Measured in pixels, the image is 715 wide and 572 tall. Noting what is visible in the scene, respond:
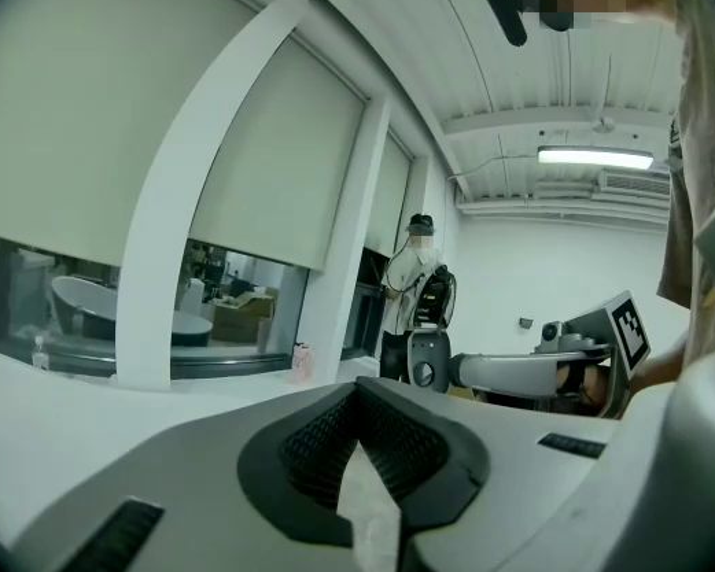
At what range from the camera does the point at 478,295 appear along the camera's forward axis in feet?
8.966

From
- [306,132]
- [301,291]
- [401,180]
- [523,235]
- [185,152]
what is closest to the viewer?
[185,152]

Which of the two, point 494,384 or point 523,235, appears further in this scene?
point 523,235

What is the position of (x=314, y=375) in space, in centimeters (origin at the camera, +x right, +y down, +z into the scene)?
(-26.6, 56.2, 123.6)

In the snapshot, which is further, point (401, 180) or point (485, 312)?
point (485, 312)

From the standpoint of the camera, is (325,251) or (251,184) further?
(325,251)

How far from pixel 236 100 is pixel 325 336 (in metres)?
1.272

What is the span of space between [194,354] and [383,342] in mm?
1172

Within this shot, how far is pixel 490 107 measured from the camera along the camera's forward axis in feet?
4.349

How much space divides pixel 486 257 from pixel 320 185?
2.632m

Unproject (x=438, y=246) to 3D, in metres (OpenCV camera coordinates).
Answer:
(0.928, -0.453, 2.252)

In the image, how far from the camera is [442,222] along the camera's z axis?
2.306 meters

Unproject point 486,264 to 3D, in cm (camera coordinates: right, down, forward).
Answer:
(188.0, -30.9, 272.1)

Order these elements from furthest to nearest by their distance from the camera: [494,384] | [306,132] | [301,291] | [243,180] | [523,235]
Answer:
[523,235], [301,291], [306,132], [243,180], [494,384]

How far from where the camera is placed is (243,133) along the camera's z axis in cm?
78.0

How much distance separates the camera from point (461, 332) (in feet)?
9.122

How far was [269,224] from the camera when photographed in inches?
38.68

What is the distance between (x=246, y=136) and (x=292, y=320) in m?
1.133

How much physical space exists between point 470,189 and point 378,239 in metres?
1.981

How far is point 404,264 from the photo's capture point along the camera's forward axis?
1.337 metres

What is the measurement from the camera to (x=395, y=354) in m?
1.344

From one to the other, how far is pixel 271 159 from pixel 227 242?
0.481 meters

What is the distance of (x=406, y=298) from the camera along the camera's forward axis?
1.251m
